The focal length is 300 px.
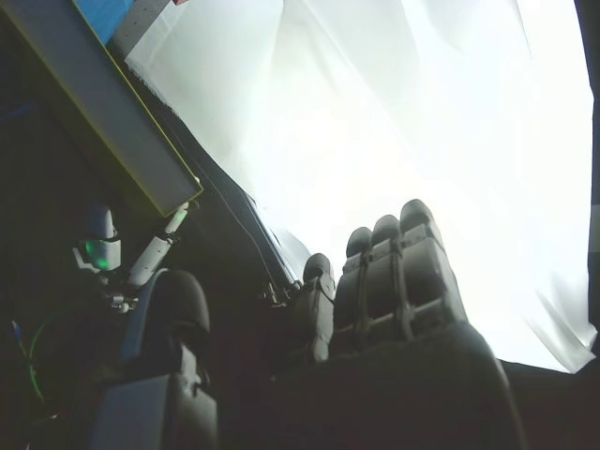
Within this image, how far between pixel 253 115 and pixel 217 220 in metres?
0.213

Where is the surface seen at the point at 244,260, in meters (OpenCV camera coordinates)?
(-0.132, 0.056, 0.524)

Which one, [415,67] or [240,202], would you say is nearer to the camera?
[415,67]

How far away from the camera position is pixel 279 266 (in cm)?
55.1

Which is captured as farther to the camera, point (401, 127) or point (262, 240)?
point (262, 240)

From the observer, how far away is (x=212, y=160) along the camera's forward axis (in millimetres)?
460

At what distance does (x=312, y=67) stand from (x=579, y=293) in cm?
38.3

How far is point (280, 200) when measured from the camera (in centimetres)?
44.4

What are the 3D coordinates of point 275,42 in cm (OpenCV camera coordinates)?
(-4.3, -18.1, 28.4)

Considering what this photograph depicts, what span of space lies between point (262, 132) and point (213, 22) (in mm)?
128

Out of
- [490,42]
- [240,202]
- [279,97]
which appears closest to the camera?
[490,42]

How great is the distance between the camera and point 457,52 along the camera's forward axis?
23.7 cm

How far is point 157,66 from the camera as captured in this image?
37.7 cm

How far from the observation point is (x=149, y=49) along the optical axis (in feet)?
1.200

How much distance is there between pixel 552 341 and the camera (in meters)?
0.380

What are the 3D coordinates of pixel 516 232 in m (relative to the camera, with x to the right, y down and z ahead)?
(0.209, 0.004, 0.308)

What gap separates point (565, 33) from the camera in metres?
0.212

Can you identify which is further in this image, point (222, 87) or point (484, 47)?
point (222, 87)

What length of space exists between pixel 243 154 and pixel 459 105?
273 mm

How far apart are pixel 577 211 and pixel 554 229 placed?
0.026m

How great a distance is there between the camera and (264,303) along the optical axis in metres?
0.516

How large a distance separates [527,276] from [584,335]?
0.131 meters

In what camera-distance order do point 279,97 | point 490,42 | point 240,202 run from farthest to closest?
point 240,202 > point 279,97 > point 490,42
